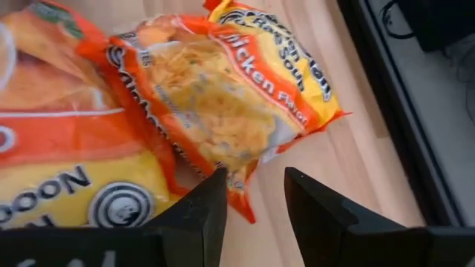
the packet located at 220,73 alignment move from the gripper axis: Left by 1.8 centimetres, up by 4.4 centimetres.
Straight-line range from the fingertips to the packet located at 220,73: 4.9 centimetres.
